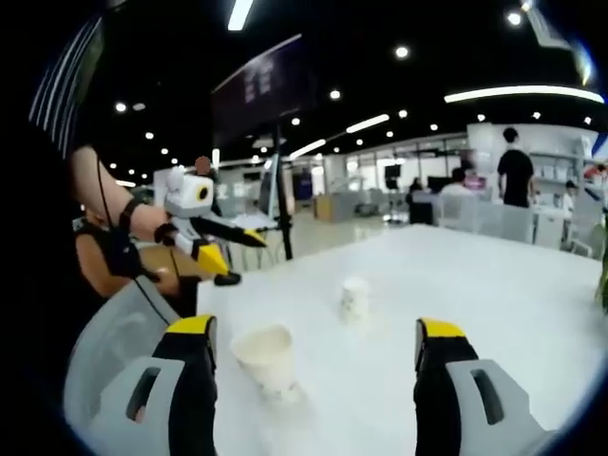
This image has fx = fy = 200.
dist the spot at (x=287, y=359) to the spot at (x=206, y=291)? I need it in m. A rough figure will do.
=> 0.47 metres.
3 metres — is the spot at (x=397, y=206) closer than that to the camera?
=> No.
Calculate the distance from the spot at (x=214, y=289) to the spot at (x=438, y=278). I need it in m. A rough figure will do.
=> 0.66 metres.
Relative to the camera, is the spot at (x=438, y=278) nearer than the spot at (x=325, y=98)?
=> Yes.
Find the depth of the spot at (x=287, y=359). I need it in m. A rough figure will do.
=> 0.18 metres.
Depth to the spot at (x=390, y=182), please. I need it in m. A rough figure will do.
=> 4.58 metres.
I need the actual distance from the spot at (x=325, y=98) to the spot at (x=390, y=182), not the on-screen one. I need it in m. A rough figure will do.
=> 2.51 metres.
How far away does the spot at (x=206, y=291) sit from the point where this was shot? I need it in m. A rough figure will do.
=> 0.53 metres.
